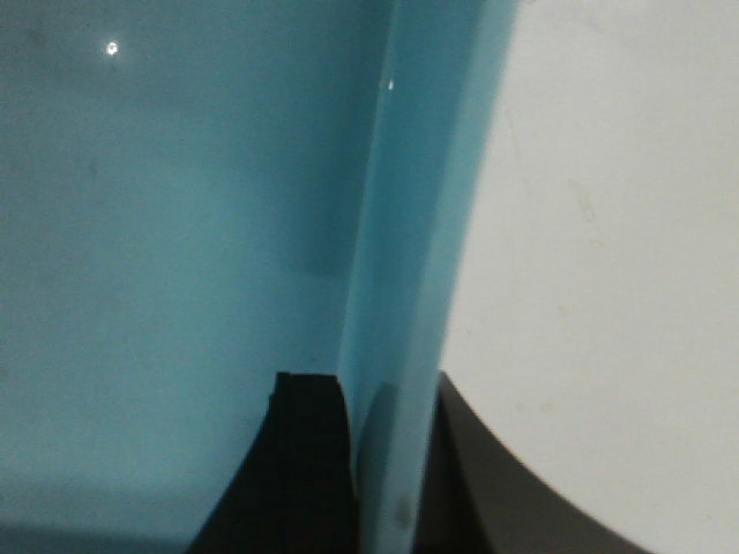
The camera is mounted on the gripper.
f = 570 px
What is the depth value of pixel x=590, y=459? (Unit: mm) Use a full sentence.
The camera is separated from pixel x=590, y=459 by 204 millimeters.
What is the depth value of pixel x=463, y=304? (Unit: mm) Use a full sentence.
The camera is separated from pixel x=463, y=304 by 189 millimeters.
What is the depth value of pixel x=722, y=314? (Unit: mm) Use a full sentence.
The camera is separated from pixel x=722, y=314 by 201 millimeters.
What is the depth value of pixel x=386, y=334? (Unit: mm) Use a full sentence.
The camera is separated from pixel x=386, y=334 by 147 millimeters.
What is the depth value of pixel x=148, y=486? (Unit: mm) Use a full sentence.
The camera is separated from pixel x=148, y=486 by 181 millimeters.
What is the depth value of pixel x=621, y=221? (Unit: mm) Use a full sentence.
The camera is separated from pixel x=621, y=221 by 189 millimeters.
